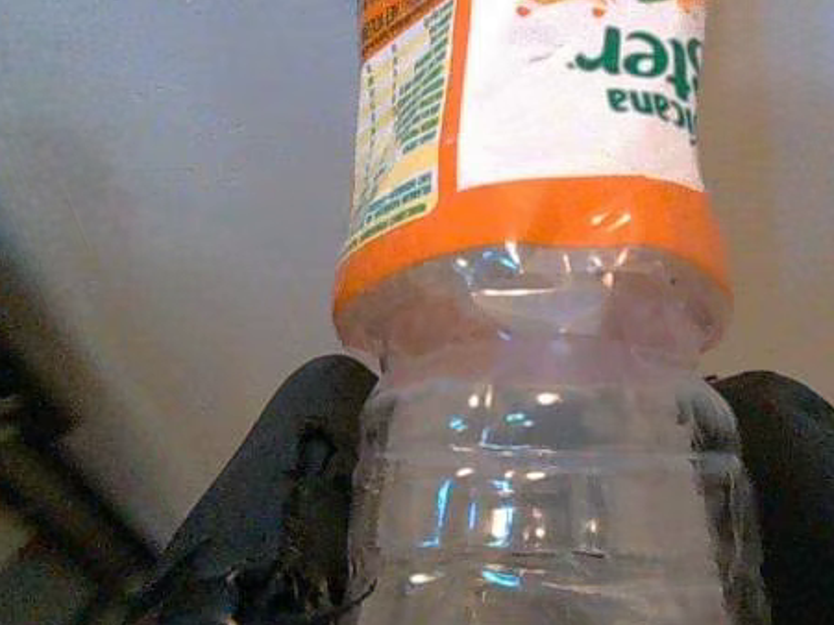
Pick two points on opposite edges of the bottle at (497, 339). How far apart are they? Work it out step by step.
Actual size ≈ 4.1 cm
Opposite edges: (347, 342), (716, 337)
Size in the image = √((716 − 347)² + (342 − 337)²) = 369 px
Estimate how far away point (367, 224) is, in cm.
8.5
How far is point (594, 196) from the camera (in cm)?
7.5
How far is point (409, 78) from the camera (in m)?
0.09
